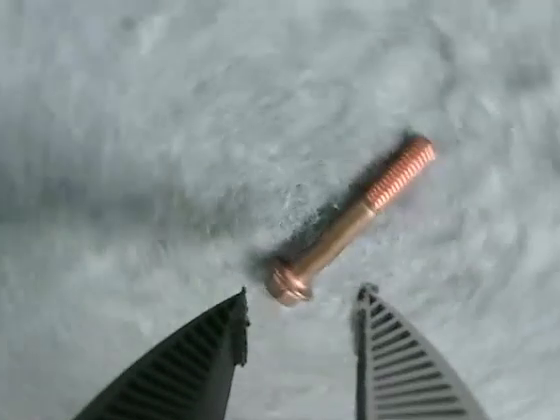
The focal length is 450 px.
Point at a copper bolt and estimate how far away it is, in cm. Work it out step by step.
Location: (289, 284)
Opposite edges: (276, 298), (418, 137)
Apparent span = √((418 - 276)² + (298 - 137)²) = 215 px
Actual span ≈ 7.9 cm
Depth = focal length · actual span / apparent span = 450 · 7.9 / 215 = 16.5 cm
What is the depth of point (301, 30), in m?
0.13
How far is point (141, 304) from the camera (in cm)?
18.1
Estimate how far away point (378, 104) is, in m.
0.14
